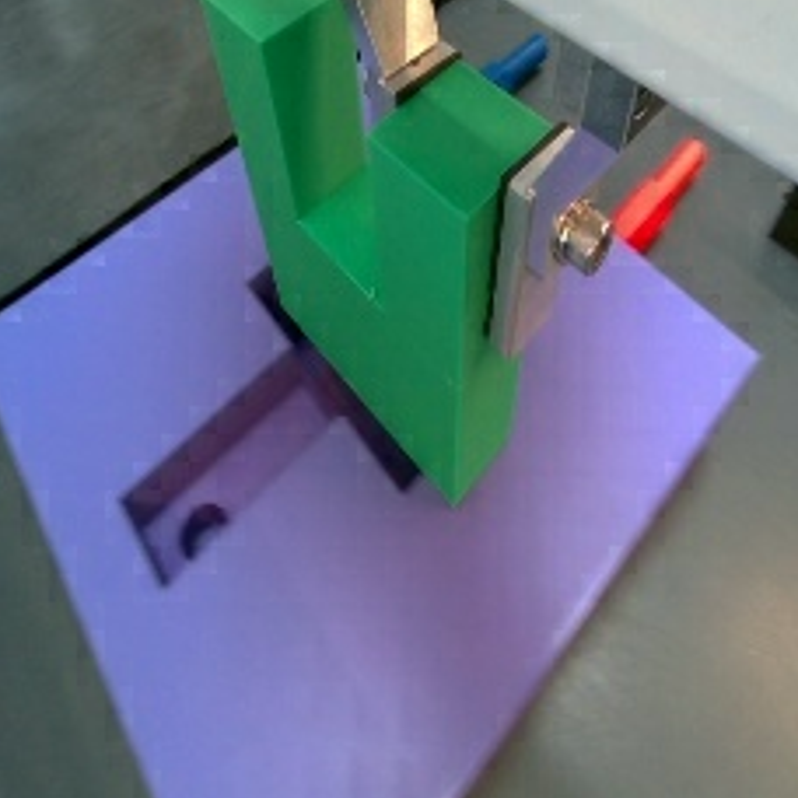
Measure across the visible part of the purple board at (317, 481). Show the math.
True size ≈ 23.9 cm
Endpoints: (39, 292), (562, 648)
Size in the image = √((562 − 39)² + (648 − 292)²) = 633 px
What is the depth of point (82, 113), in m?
0.312
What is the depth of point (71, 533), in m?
0.188
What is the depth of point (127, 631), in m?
0.173
